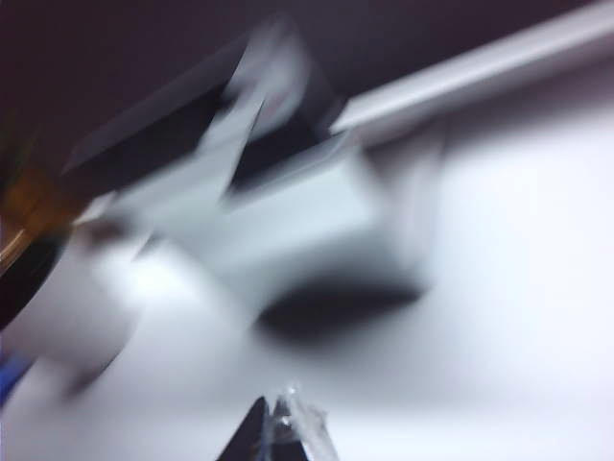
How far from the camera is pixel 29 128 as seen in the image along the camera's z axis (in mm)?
773

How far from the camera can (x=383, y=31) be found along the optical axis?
0.477 metres

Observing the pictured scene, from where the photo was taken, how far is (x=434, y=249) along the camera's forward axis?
386mm

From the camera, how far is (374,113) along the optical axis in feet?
1.771

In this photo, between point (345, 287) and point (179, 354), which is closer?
point (345, 287)

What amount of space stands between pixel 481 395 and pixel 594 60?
327 mm

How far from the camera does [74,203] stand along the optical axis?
3.013ft

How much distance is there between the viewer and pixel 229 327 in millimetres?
474

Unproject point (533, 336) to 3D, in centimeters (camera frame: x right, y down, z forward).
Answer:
(15.0, 7.3, 29.7)

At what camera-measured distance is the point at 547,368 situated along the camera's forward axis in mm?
281

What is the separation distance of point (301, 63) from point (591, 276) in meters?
0.388

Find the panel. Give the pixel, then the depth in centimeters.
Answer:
[279, 192], 29.8 centimeters

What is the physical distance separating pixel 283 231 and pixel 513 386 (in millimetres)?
189

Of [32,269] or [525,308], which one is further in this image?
[32,269]

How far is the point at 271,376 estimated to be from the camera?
0.400 meters

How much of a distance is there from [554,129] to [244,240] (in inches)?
11.36

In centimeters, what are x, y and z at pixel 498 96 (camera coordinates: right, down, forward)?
(19.2, -13.7, 45.3)

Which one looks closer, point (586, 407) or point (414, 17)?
point (586, 407)
